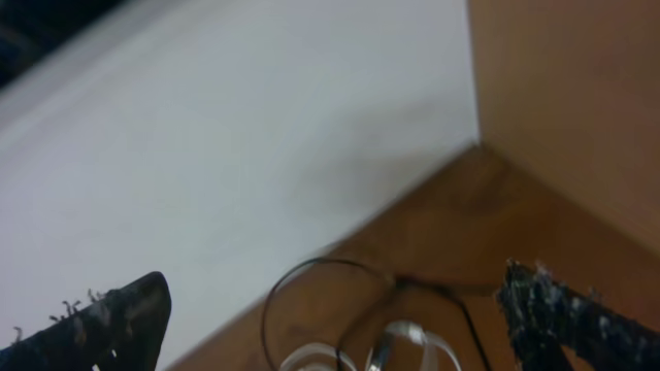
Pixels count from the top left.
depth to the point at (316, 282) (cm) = 49.8
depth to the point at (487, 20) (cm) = 36.2
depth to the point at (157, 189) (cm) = 34.3
